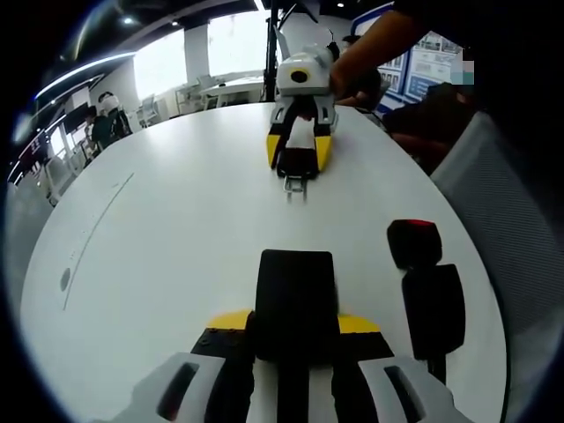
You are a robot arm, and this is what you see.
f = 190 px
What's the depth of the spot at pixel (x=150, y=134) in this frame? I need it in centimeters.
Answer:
44.7 centimeters
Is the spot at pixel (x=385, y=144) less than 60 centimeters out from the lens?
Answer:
yep
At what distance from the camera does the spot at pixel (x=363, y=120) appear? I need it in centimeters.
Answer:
44.4 centimeters
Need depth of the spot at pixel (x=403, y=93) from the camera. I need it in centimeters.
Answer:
151.1 centimeters
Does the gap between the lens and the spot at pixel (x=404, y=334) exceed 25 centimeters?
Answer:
nope
